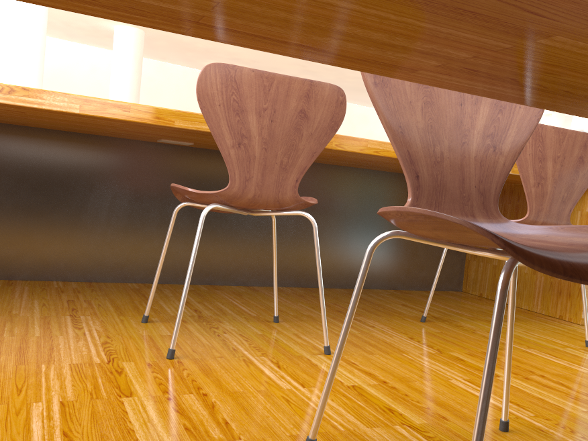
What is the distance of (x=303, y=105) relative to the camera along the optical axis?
4.81 ft

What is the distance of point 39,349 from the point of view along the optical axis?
1.37 m

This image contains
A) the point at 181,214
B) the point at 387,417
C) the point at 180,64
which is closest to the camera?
the point at 387,417

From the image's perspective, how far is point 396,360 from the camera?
5.09 ft

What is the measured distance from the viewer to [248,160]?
1.45 m

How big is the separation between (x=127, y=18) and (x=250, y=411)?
2.49ft

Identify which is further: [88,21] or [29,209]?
[88,21]

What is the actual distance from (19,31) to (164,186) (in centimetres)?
423

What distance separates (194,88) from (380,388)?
1008cm

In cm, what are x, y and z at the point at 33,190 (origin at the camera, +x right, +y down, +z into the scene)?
(-94, -11, 219)

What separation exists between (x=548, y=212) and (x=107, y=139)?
1.59 m

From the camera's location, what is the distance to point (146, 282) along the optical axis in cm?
237

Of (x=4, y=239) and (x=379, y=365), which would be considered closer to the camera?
(x=379, y=365)

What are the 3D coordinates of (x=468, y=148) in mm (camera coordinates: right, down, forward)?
(294, -121, 994)

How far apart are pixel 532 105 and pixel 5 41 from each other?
5.93 metres

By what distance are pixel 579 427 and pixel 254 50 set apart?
28.5ft

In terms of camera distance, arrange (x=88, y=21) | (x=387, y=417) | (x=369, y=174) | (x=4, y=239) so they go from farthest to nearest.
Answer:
(x=88, y=21)
(x=369, y=174)
(x=4, y=239)
(x=387, y=417)

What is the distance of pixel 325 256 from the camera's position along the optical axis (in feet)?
8.78

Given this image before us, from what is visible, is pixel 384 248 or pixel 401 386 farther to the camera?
pixel 384 248

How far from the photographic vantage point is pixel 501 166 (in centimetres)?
101

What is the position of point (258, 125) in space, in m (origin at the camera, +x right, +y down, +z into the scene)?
(-0.09, -0.23, 1.43)

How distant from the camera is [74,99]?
5.06 feet

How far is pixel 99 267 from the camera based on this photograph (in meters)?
2.30
